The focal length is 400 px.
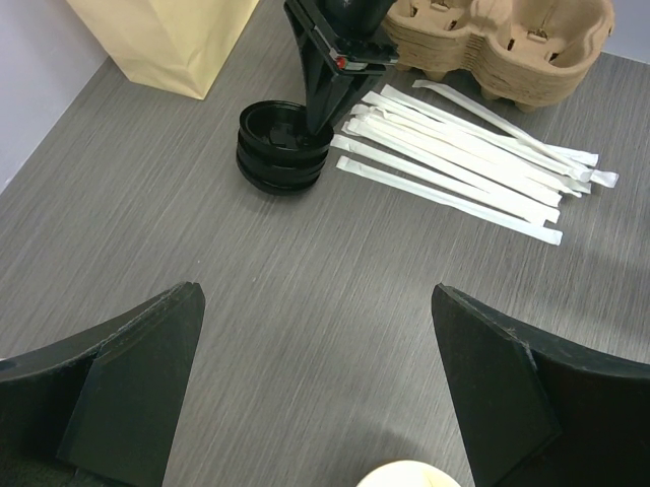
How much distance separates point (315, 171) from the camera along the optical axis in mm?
405

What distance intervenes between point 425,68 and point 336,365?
0.32 metres

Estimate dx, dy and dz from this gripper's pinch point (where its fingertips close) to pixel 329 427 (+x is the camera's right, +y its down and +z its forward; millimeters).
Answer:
(6, 146, 208)

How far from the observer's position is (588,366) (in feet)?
0.24

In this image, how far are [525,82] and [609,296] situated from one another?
0.22 m

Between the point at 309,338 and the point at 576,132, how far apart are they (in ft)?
1.20

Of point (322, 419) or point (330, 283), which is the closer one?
point (322, 419)

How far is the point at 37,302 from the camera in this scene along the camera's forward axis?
41.8 cm

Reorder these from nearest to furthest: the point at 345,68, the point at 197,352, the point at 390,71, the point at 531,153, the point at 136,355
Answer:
the point at 136,355 < the point at 345,68 < the point at 197,352 < the point at 531,153 < the point at 390,71

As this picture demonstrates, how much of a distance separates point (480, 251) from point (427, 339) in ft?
0.34

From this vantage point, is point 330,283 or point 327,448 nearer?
point 327,448

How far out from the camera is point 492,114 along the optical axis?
1.427ft

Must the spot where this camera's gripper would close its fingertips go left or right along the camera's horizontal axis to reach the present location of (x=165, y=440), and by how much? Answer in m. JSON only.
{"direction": "left", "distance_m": 0.043}

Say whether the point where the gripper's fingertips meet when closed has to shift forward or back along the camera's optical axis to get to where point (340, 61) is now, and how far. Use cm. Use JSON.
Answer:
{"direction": "forward", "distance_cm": 18.1}

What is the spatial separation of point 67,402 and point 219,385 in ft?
1.07

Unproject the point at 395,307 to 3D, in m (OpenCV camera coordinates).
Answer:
(0.067, 0.060, 0.387)

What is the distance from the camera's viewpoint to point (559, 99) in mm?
395

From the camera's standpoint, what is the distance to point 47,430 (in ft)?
0.22

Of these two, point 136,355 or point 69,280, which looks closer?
point 136,355

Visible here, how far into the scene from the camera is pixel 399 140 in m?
0.44

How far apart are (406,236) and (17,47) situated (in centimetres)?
46.2

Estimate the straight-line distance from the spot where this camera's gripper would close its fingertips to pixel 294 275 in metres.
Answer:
0.26

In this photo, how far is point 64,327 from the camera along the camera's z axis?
40.7 centimetres

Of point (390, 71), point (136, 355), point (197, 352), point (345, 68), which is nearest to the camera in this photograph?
point (136, 355)

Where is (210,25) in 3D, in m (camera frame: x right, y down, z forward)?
(-0.132, -0.251, 0.451)

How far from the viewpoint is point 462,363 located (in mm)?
120

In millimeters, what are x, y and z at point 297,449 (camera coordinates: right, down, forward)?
(-26, 182, 353)
